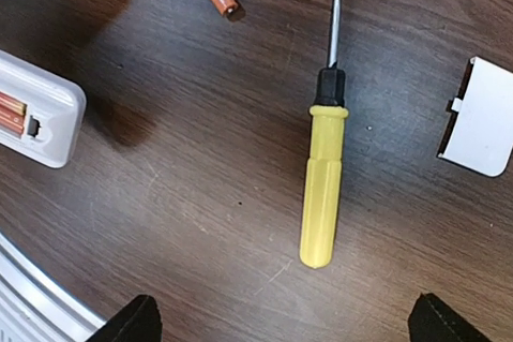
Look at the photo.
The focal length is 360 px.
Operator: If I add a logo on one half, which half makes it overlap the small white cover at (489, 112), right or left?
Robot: Right.
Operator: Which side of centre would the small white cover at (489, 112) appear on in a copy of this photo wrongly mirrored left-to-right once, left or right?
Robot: Left.
